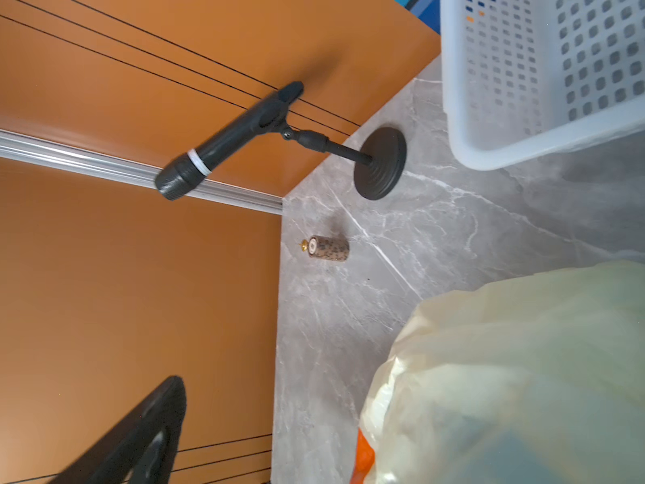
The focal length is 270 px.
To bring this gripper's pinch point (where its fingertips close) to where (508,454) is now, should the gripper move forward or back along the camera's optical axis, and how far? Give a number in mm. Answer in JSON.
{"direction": "back", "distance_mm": 31}

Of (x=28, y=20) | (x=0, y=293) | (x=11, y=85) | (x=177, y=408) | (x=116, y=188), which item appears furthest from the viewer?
(x=116, y=188)

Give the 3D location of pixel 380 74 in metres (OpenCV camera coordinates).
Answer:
(0.094, -0.259, 0.446)

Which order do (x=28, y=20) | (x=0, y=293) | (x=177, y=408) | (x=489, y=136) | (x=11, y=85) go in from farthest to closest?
(x=0, y=293) → (x=11, y=85) → (x=28, y=20) → (x=489, y=136) → (x=177, y=408)

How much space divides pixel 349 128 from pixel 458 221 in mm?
325

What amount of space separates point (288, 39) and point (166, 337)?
66.1 cm

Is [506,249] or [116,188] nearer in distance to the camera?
[506,249]

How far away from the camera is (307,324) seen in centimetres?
61.5

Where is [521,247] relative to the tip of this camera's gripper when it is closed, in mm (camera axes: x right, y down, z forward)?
(200, -43, 181)

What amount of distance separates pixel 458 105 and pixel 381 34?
0.752 feet

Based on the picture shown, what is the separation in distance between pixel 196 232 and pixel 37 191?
0.352m

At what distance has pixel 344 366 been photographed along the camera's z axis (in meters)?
0.482

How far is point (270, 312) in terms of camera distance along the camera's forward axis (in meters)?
0.805

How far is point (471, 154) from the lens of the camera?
0.712 feet

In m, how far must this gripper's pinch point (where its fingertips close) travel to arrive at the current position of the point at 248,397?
0.743

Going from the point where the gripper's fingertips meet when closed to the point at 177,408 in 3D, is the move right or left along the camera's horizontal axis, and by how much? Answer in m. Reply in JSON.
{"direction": "left", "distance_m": 0.042}

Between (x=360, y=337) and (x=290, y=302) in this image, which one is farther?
(x=290, y=302)

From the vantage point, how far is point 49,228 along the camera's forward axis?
58.4 cm

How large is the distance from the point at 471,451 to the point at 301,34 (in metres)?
0.455

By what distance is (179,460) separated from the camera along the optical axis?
2.062ft

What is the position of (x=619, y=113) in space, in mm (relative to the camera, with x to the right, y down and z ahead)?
(155, -63, 150)

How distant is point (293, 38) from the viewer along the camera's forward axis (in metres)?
0.385

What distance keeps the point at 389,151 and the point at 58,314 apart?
29.52 inches

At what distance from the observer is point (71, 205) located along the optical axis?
2.011 ft

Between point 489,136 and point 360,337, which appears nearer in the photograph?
point 489,136

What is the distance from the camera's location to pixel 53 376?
0.541m

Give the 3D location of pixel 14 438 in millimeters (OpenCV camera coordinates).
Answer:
(-594, 355, 497)
